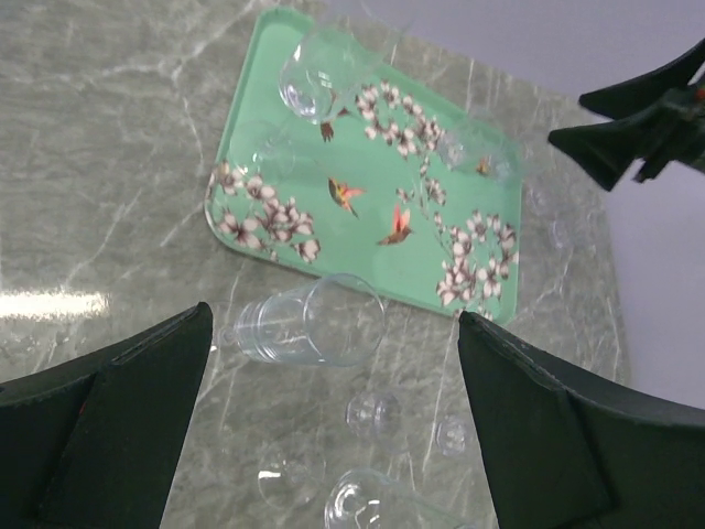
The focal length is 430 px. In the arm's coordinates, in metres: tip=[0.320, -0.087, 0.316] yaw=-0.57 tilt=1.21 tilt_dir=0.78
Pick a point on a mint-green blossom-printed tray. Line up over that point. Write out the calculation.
Mint-green blossom-printed tray: at (370, 206)
Going straight down, the gripper lands at: (179, 357)
Error right in the picture ≈ 0.201 m
Error up in the picture ≈ 0.192 m
Picture right, in the arm's axes = (cos(yaw), sin(yaw)) = (cos(-0.57), sin(-0.57)) = (0.842, -0.540)
Picture up, in the arm's axes = (-sin(yaw), cos(yaw)) = (0.540, 0.842)
Move = error right × picture right + error up × picture up = 0.201 × (0.842, -0.540) + 0.192 × (0.540, 0.842) = (0.273, 0.053) m
New position = tip + move = (0.320, -0.087) + (0.273, 0.053) = (0.593, -0.034) m
Distance to move = √(0.273² + 0.053²) = 0.278 m
Lined up before the move (within 0.02 m)? 0.278 ≥ 0.02, so no
